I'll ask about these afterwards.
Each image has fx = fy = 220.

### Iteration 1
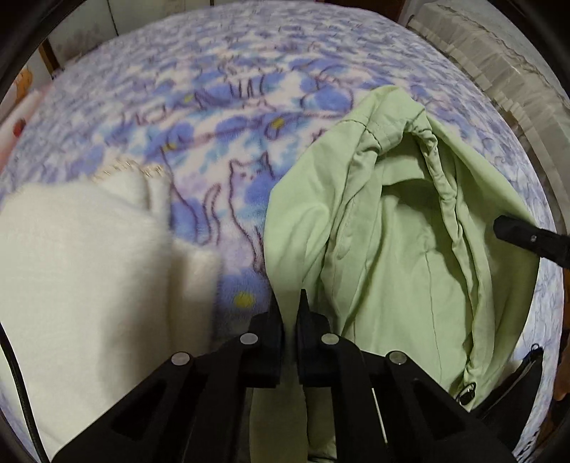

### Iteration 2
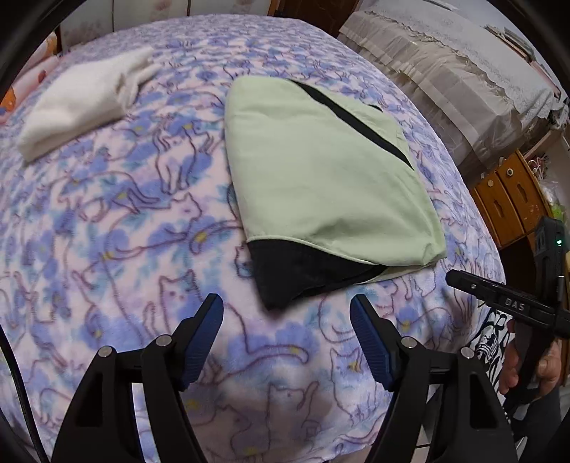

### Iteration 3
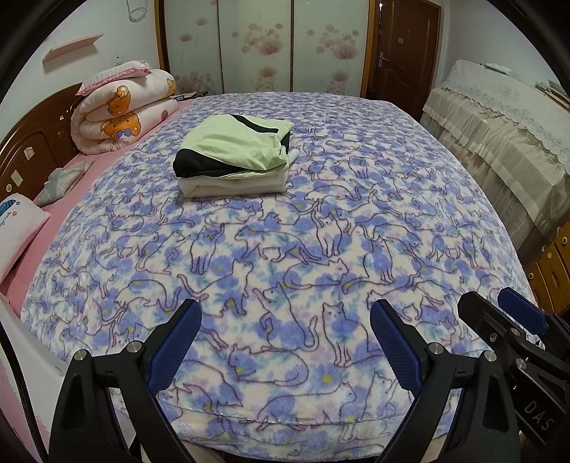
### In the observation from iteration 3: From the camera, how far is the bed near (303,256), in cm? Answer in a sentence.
The distance from the camera to the bed near (303,256) is 39.5cm.

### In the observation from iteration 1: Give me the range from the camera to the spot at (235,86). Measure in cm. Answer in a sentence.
From where the picture was taken, the spot at (235,86) is about 21.3cm away.

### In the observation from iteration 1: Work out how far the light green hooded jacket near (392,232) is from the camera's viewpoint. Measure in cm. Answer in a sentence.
The distance between the camera and the light green hooded jacket near (392,232) comes out to 15.6cm.

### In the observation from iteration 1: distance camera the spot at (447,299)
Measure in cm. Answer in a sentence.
The spot at (447,299) appears at a camera distance of 14.6cm.

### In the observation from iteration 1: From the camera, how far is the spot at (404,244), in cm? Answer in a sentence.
The spot at (404,244) appears at a camera distance of 15.8cm.

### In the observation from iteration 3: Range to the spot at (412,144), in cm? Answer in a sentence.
The distance from the camera to the spot at (412,144) is 73.7cm.

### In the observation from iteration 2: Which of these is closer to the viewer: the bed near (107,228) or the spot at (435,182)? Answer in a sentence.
Out of the bed near (107,228) and the spot at (435,182), closest to the camera is the bed near (107,228).

